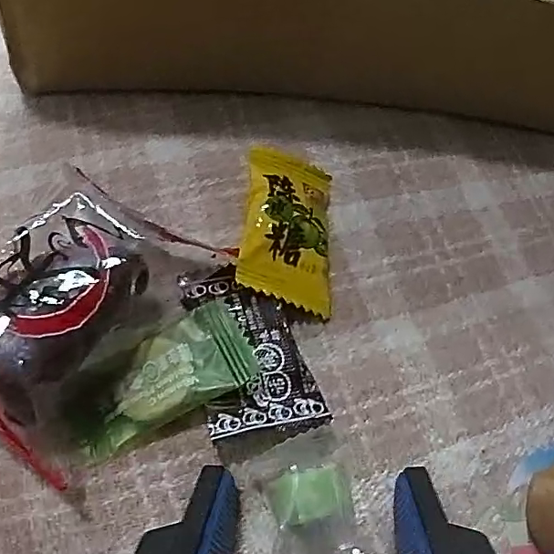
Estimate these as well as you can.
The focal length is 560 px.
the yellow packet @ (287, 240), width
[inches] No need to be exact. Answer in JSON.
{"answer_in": 1}
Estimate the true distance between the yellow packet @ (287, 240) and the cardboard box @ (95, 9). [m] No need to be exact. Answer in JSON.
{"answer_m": 0.09}
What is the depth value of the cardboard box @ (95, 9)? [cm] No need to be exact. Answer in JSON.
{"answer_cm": 13}
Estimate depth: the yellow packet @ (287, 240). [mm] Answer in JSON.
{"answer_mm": 145}
